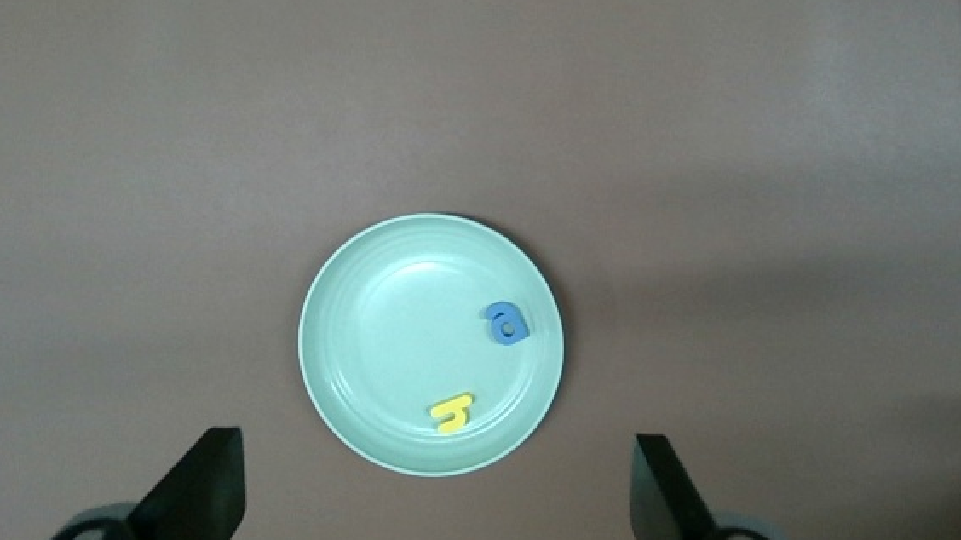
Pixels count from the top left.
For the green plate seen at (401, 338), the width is 19.9 centimeters.
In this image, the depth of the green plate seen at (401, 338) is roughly 51.7 centimeters.
